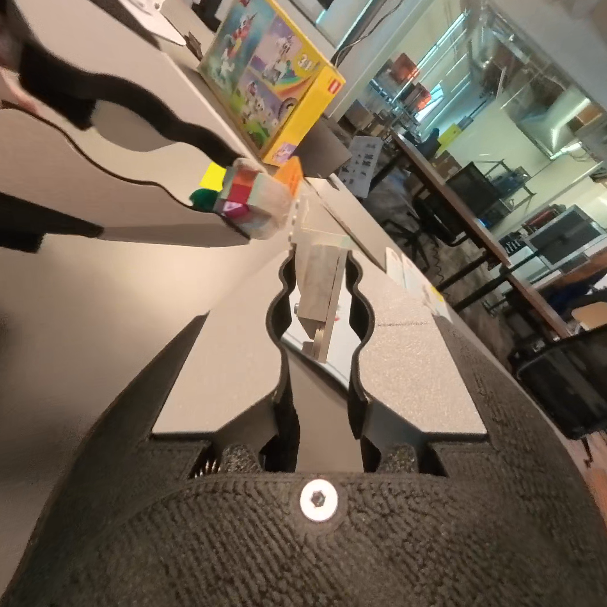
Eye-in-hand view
* **viewer distance to the point at column 511, row 41 (feet):** 14.4
* **the point at column 396, row 13 depth (from camera) (feet):** 13.1
* **depth at the point at column 139, row 15 (feet):** 1.4
* **the point at column 300, row 114 camera distance (feet):** 1.2
* **Distance (the point at column 511, row 41, the point at column 300, row 114) (feet):** 21.1
